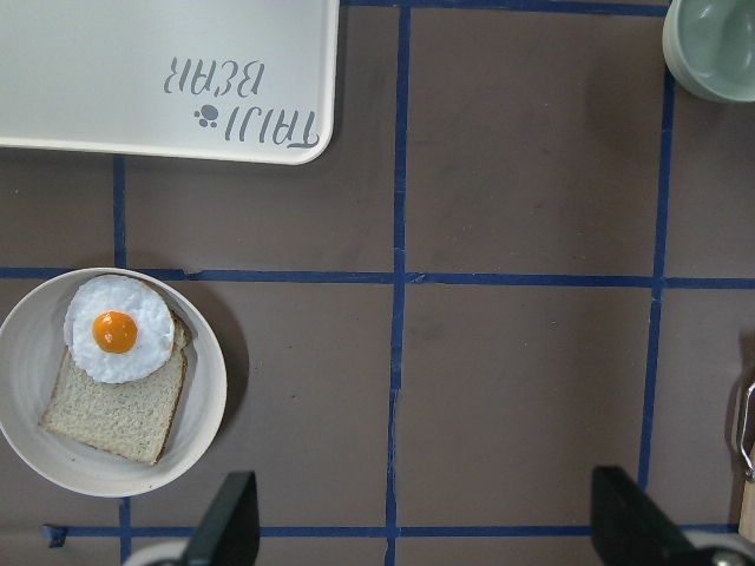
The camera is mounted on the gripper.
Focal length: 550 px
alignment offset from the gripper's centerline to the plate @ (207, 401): left by 166 millimetres; down by 83 millimetres
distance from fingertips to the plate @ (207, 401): 368 millimetres
